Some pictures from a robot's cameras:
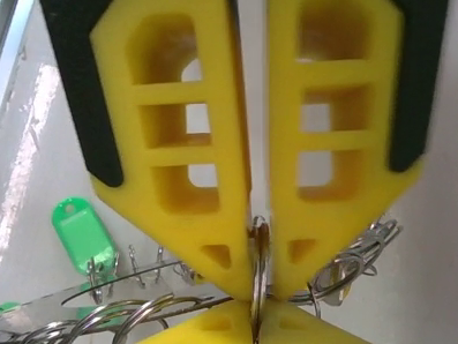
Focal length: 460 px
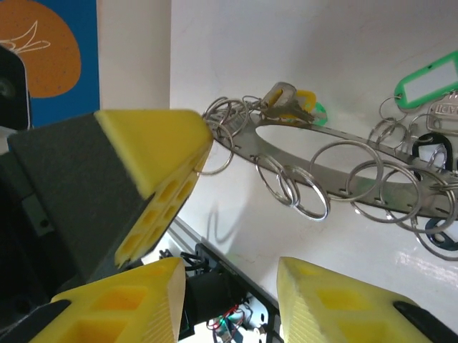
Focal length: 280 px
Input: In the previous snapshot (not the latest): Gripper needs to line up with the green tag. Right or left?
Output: Left.
